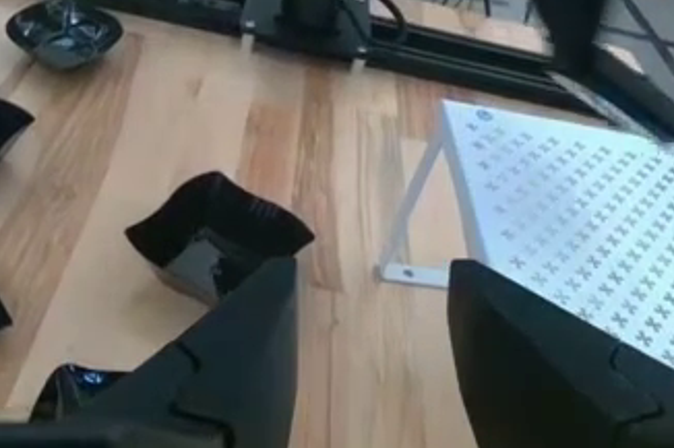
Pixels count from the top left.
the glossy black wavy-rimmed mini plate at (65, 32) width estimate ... 8.0 centimeters
